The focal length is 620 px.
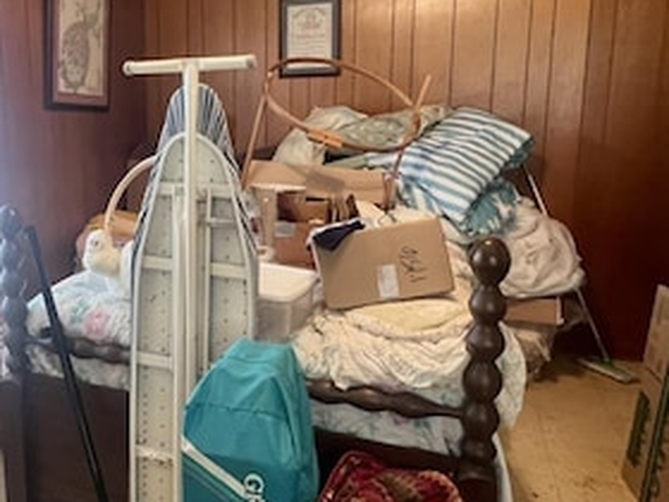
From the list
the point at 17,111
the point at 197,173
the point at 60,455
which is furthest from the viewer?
the point at 17,111

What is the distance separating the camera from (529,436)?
2.71m

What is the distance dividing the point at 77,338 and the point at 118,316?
0.14m

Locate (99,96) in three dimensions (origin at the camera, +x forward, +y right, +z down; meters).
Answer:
(3.01, -1.25, -0.82)

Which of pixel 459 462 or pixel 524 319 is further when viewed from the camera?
pixel 524 319

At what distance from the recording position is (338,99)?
132 inches

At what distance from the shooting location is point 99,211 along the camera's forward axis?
3.14 m

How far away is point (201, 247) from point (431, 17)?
85.1 inches

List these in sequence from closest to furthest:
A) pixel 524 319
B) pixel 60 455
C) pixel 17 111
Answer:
pixel 60 455, pixel 17 111, pixel 524 319

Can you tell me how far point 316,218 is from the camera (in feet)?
7.07

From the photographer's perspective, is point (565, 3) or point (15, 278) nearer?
point (15, 278)

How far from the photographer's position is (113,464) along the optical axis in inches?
71.2

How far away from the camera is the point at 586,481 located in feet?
8.05

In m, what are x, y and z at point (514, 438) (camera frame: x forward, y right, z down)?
(2.68, 0.64, 0.71)

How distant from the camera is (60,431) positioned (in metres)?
1.79

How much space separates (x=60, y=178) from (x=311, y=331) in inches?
68.2

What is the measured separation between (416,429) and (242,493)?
539 mm

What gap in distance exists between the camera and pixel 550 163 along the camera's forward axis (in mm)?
3274

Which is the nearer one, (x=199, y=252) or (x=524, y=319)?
(x=199, y=252)

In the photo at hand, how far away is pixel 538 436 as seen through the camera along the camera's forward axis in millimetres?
2717

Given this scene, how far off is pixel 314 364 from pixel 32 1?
2065mm

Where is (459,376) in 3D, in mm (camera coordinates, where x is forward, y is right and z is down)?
(1595, 266, 288)

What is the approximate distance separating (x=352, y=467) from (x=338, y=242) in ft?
2.01
